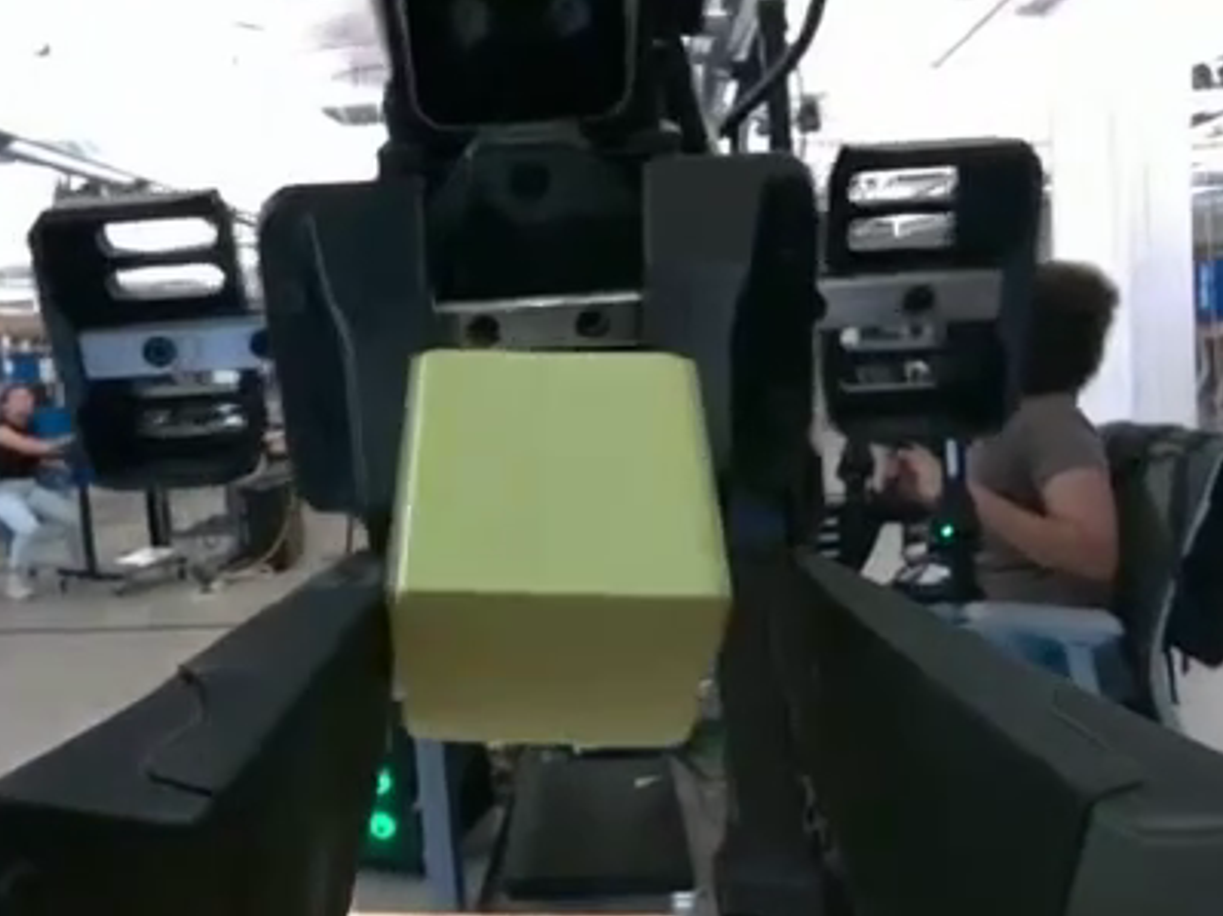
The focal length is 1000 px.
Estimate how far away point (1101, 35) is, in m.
4.33
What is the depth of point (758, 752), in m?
0.60
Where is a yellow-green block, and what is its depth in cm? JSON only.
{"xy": [556, 552], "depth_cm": 10.6}
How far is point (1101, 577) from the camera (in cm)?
182.0
